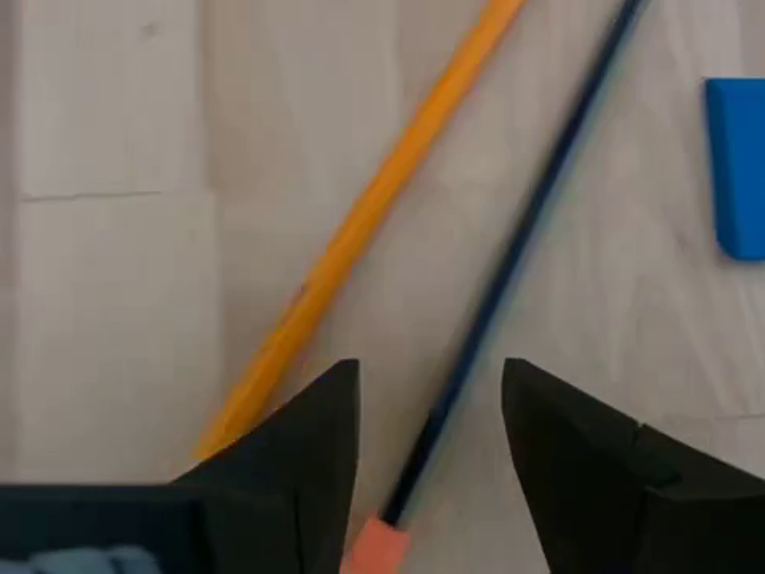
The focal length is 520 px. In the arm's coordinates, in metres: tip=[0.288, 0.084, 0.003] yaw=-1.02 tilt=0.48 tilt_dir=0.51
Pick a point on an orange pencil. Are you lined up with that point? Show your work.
Orange pencil: at (345, 239)
Going straight down, the gripper lands at: (422, 374)
Offset right in the picture ≈ -0.019 m
Offset up in the picture ≈ 0.032 m
Picture right, in the arm's axes = (cos(yaw), sin(yaw)) = (cos(-1.02), sin(-1.02)) = (0.523, -0.852)
Picture up, in the arm's axes = (-sin(yaw), cos(yaw)) = (0.852, 0.523)
Move = offset right * picture right + offset up * picture up = -0.019 * (0.523, -0.852) + 0.032 * (0.852, 0.523) = (0.017, 0.033) m
Target = tip + move = (0.288, 0.084) + (0.017, 0.033) = (0.305, 0.117) m
Length of the move = sqrt(0.017^2 + 0.033^2) = 0.037 m
Lined up (within 0.02 m)? 0.037 >= 0.02, so no
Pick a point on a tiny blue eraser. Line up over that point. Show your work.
Tiny blue eraser: at (761, 168)
Going straight down, the gripper lands at: (422, 374)
Offset right in the picture ≈ 0.086 m
Offset up in the picture ≈ 0.052 m
Picture right, in the arm's axes = (cos(yaw), sin(yaw)) = (cos(-1.02), sin(-1.02)) = (0.523, -0.852)
Picture up, in the arm's axes = (-sin(yaw), cos(yaw)) = (0.852, 0.523)
Move = offset right * picture right + offset up * picture up = 0.086 * (0.523, -0.852) + 0.052 * (0.852, 0.523) = (0.089, -0.046) m
Target = tip + move = (0.288, 0.084) + (0.089, -0.046) = (0.377, 0.038) m
Length of the move = sqrt(0.089^2 + (-0.046)^2) = 0.100 m
Already lined up (within 0.02 m)? 0.100 >= 0.02, so no
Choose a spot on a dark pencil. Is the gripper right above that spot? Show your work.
Dark pencil: at (523, 239)
Going straight down, the gripper lands at: (422, 374)
Offset right in the picture ≈ 0.025 m
Offset up in the picture ≈ 0.033 m
Picture right, in the arm's axes = (cos(yaw), sin(yaw)) = (cos(-1.02), sin(-1.02)) = (0.523, -0.852)
Picture up, in the arm's axes = (-sin(yaw), cos(yaw)) = (0.852, 0.523)
Move = offset right * picture right + offset up * picture up = 0.025 * (0.523, -0.852) + 0.033 * (0.852, 0.523) = (0.041, -0.004) m
Target = tip + move = (0.288, 0.084) + (0.041, -0.004) = (0.329, 0.080) m
Length of the move = sqrt(0.041^2 + (-0.004)^2) = 0.041 m
Lined up (within 0.02 m)? 0.041 >= 0.02, so no
